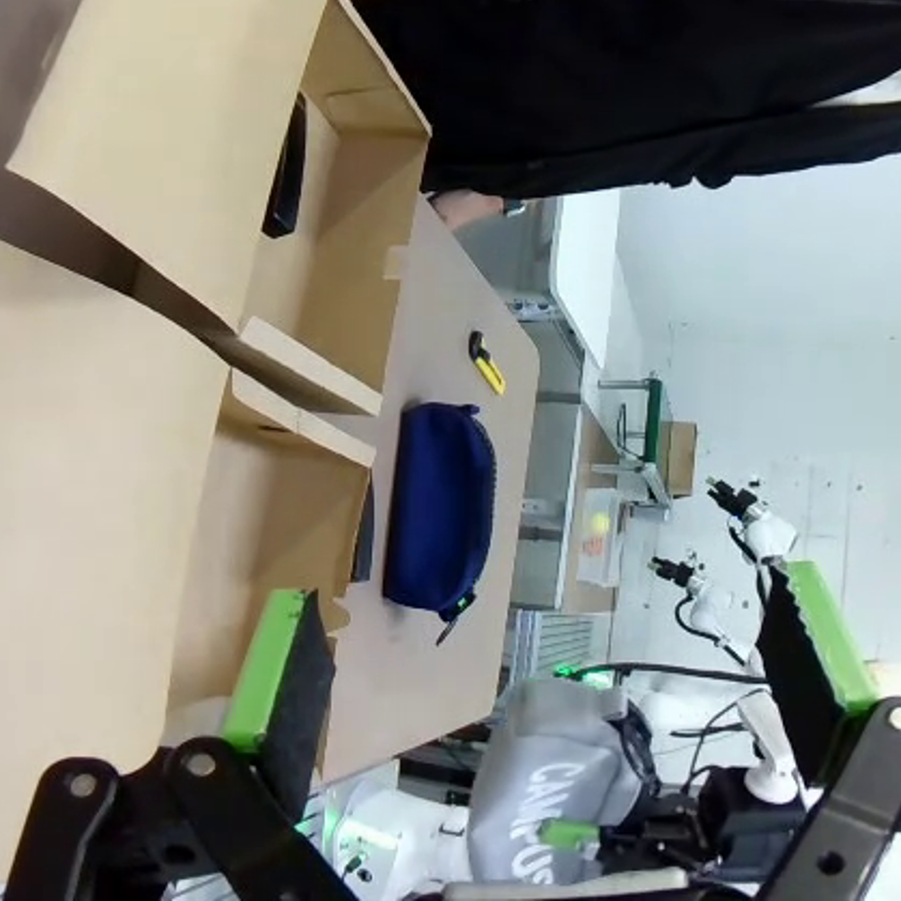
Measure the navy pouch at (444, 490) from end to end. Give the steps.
Real size ≈ 21.3 cm
Edges: (431, 608), (454, 405)
Size in the image = sqrt((454 - 431)^2 + (608 - 405)^2) = 204 px
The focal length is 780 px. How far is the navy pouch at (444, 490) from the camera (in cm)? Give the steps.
Distance from the camera = focal length * real size / size in the image = 780 * 21.3 / 204 = 81.4 cm
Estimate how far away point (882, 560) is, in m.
3.59
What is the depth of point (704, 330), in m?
4.18
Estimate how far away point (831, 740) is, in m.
0.10
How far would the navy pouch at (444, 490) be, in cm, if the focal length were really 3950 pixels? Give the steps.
Distance from the camera = focal length * real size / size in the image = 3950 * 21.3 / 204 = 412.4 cm
